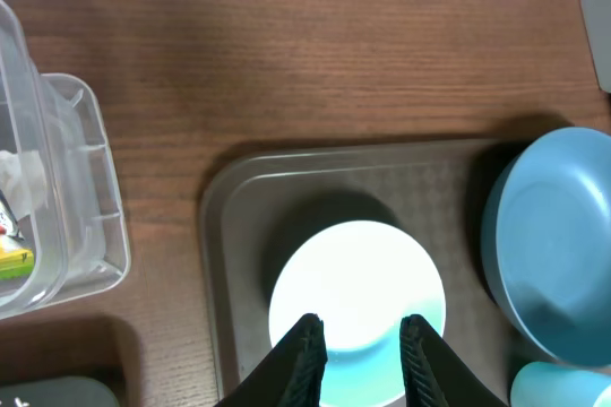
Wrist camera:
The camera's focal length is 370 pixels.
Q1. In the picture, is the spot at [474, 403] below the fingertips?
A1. Yes.

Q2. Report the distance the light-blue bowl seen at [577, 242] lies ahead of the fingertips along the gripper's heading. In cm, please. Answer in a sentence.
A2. To be level with the light-blue bowl seen at [577, 242], the gripper must still advance 24.0 centimeters.

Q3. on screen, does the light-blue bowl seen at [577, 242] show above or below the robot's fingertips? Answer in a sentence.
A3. In the picture, the light-blue bowl seen at [577, 242] is above the robot's fingertips.

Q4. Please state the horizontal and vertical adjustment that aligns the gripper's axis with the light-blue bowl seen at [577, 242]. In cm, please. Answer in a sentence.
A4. To line the gripper up with the light-blue bowl seen at [577, 242] in its own frame, it should move 21.6 centimeters right and 12.2 centimeters down.

